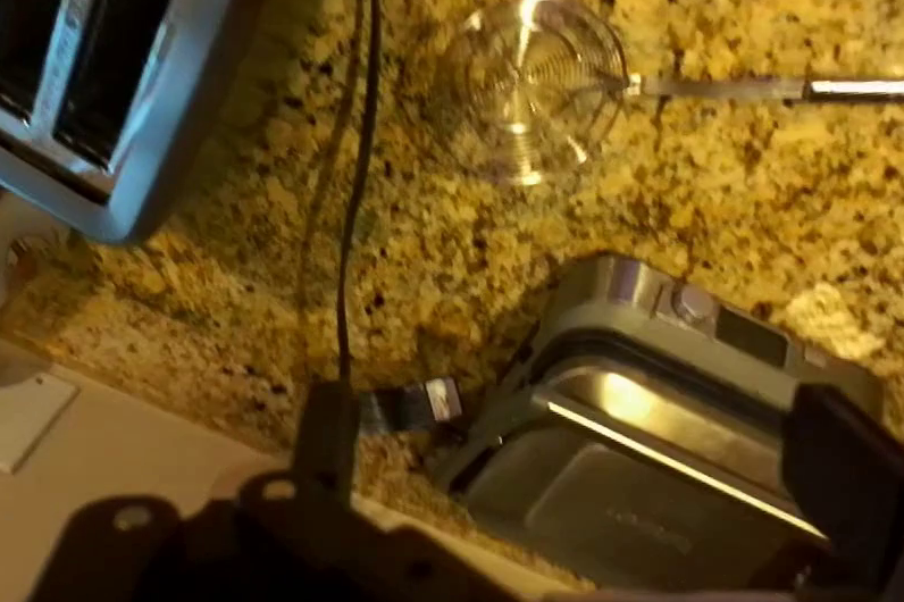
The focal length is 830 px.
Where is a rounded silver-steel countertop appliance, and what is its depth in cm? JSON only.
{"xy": [612, 468], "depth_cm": 65.4}
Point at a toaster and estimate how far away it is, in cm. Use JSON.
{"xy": [102, 48], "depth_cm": 50.0}
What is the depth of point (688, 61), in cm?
59.9
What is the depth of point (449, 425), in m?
0.847
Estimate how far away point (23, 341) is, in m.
0.820
